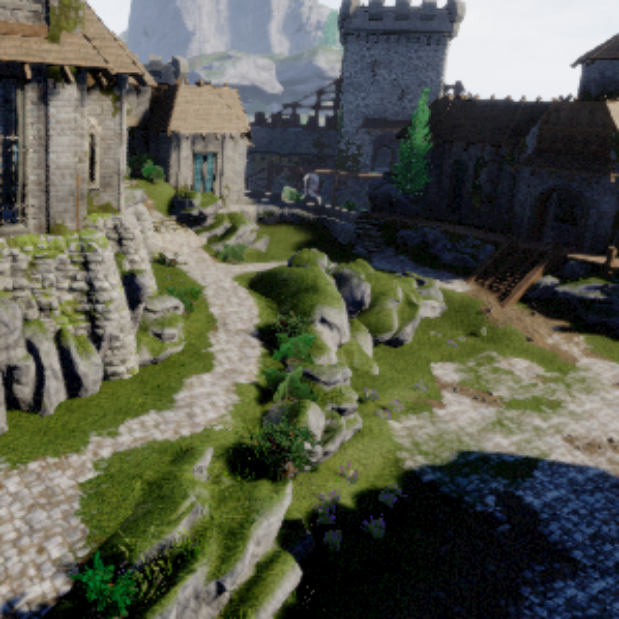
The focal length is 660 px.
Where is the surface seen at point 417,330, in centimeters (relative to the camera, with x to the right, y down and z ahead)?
(559, 104, 3812)

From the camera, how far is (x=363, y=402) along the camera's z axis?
92.2 feet

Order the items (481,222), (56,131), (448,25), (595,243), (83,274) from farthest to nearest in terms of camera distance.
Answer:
(448,25) > (481,222) > (595,243) > (83,274) > (56,131)

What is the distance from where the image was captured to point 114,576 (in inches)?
556

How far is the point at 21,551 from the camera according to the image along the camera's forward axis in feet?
48.4

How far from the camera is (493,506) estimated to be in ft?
75.7

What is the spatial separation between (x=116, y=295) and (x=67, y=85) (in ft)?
24.1

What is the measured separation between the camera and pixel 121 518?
52.6 ft

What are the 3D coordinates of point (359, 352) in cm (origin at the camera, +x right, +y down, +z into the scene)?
(211, 197, 3225)

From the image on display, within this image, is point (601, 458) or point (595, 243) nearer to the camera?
point (601, 458)

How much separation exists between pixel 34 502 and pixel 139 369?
8325 millimetres

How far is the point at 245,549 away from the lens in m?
15.5

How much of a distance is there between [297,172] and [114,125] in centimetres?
4945

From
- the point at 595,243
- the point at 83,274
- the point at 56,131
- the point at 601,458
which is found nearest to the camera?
the point at 56,131

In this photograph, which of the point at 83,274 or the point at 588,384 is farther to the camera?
the point at 588,384

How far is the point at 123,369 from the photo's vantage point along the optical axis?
2305 centimetres

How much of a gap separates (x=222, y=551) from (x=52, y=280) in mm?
11012

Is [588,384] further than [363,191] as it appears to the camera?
No

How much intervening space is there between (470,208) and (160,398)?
36812 millimetres

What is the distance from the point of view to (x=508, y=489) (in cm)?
2392

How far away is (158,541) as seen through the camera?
14.9 metres

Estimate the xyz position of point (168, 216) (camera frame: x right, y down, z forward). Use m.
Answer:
(-9.14, -6.01, 41.50)

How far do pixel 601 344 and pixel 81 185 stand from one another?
29457 millimetres
